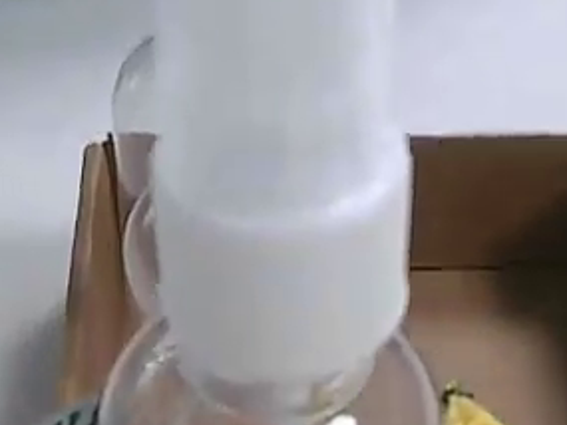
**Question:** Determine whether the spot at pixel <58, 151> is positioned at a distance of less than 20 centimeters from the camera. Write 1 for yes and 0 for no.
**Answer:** 0

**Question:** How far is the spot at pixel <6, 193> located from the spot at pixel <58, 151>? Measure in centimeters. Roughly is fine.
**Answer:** ~3 centimeters.

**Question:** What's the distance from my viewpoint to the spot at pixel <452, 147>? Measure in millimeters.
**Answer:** ~265 millimeters.

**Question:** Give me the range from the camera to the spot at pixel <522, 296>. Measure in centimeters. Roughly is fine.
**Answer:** ~29 centimeters.

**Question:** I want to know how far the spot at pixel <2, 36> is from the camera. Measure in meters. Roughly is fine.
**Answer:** ~0.43 meters.

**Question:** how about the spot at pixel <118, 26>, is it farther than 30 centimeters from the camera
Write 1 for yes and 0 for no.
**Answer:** 1

